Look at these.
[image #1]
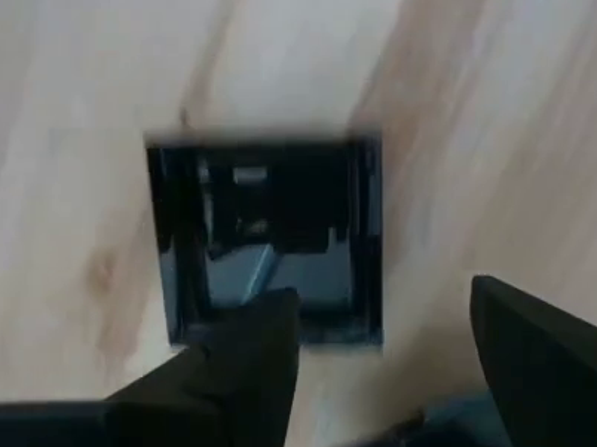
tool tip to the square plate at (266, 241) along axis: 36 millimetres.
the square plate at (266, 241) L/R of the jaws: Left.
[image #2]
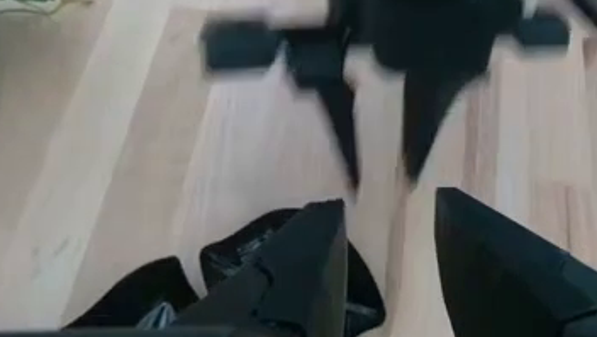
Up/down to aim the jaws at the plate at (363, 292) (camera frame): Down.
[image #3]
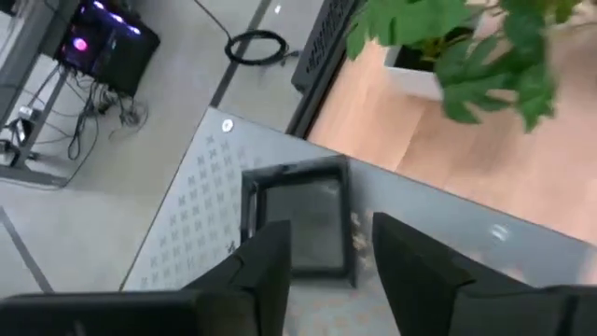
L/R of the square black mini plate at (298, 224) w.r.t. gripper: Left.
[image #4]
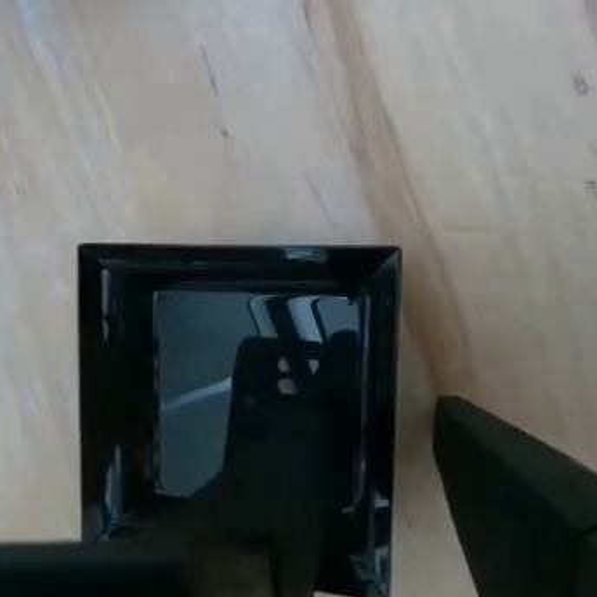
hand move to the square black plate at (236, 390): 26 millimetres left; 7 millimetres up; 3 millimetres back.
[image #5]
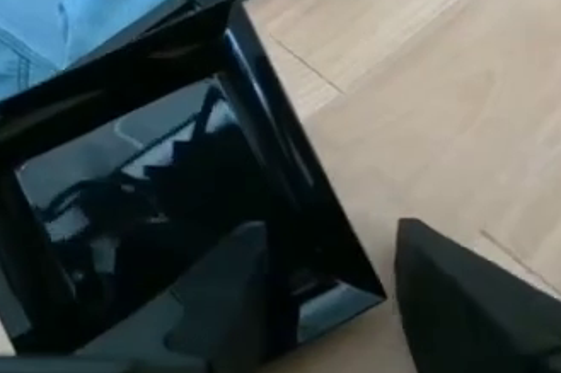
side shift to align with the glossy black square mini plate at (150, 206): 33 millimetres left.
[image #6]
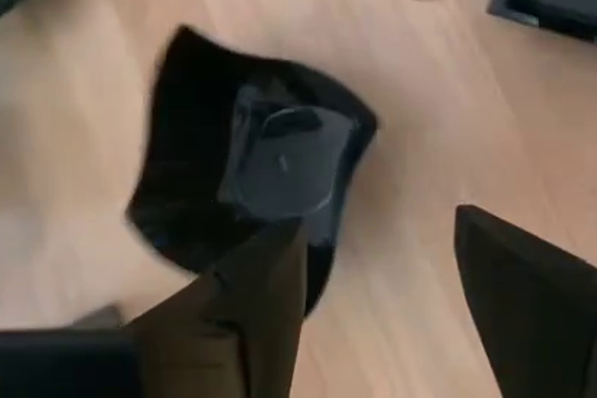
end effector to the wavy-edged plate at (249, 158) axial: 68 millimetres.
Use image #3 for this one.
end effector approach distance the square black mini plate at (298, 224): 51 millimetres.
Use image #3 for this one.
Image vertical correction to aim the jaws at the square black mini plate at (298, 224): Down.
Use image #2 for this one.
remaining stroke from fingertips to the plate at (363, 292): 176 millimetres.
